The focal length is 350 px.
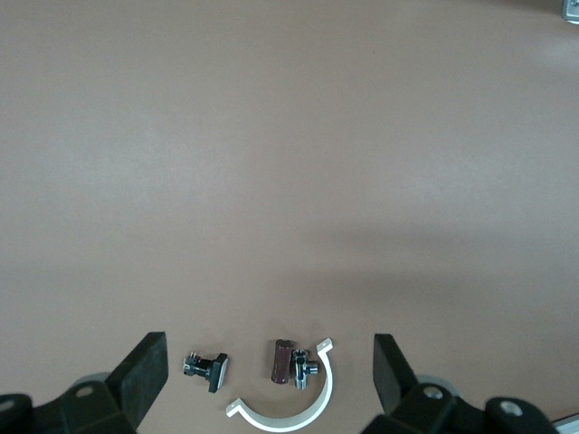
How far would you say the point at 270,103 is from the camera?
0.536 metres

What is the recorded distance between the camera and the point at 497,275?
1.904ft

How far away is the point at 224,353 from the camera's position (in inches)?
21.99

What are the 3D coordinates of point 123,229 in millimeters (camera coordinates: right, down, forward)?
(-259, 13, 535)

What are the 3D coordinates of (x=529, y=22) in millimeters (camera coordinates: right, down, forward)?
(378, -317, 554)

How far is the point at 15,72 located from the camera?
51.0cm

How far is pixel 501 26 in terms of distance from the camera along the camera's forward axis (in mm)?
552

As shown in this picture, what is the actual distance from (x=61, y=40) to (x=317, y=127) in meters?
0.397

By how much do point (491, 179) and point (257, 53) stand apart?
42.3cm

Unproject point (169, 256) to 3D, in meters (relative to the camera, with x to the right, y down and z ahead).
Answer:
(-0.190, 0.055, 0.543)

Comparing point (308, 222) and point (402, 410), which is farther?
point (308, 222)

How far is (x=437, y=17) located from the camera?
1.787 ft

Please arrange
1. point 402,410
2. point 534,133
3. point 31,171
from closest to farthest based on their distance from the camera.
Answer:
point 402,410 < point 31,171 < point 534,133

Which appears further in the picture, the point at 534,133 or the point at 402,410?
the point at 534,133

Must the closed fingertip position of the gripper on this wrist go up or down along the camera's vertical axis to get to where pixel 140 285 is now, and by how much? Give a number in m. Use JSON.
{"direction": "down", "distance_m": 0.038}

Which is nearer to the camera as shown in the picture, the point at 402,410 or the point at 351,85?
the point at 402,410

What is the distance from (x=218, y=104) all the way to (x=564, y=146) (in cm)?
56.5

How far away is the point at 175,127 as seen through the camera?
52.9 centimetres

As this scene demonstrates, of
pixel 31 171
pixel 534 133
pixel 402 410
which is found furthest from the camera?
pixel 534 133

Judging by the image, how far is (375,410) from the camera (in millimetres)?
584

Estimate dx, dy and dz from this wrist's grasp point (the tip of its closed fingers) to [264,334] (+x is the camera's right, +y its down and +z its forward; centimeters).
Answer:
(-3.4, 12.1, 39.7)

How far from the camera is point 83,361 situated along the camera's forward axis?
547mm

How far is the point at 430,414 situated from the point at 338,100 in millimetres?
508

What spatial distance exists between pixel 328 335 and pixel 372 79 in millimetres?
414

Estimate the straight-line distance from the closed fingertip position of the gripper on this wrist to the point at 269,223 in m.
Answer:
0.390

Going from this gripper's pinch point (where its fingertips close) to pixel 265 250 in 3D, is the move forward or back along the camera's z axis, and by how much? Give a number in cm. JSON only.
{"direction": "forward", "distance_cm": 38.7}

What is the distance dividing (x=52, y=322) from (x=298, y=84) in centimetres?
53.0
